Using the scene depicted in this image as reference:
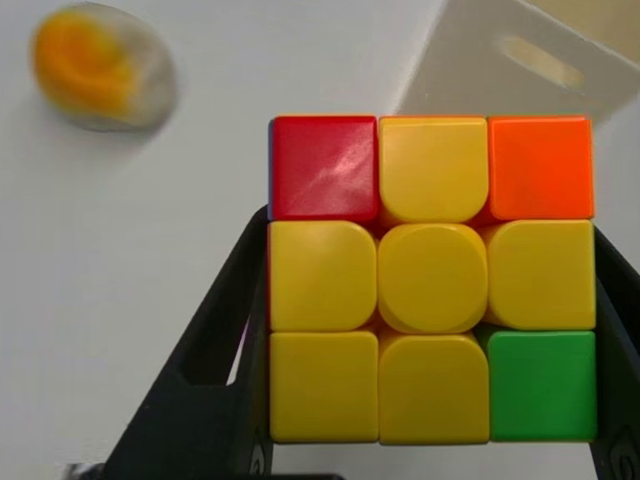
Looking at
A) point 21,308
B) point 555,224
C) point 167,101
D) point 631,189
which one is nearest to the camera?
point 555,224

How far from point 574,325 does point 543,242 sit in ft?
0.052

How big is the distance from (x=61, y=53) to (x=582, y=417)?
269mm

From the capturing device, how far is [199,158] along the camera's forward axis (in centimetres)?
30.1

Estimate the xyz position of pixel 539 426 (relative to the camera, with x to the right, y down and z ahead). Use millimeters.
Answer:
(39, 33, 91)

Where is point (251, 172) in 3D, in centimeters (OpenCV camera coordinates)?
(-3.7, -3.7, 30.1)

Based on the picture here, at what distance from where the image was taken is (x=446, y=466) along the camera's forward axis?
0.258 m

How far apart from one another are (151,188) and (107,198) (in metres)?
0.022

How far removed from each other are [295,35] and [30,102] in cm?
15.3

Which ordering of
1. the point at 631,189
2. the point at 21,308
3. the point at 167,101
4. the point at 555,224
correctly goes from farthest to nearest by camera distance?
the point at 631,189, the point at 167,101, the point at 21,308, the point at 555,224

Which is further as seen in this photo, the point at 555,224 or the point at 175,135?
the point at 175,135

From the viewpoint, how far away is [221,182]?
29.7 centimetres

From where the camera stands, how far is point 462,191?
0.314 feet

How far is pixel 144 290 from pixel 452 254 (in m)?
0.211

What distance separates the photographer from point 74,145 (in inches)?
11.66

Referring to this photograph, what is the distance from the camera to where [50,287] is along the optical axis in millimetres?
270

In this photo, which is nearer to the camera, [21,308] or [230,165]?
[21,308]

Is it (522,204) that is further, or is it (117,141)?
(117,141)

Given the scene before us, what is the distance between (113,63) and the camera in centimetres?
27.0

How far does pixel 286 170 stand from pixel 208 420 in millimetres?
45

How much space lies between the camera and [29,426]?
24.9 cm

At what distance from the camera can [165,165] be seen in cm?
29.8

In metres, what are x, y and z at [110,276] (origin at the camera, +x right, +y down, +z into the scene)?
(-0.102, 0.018, 0.275)
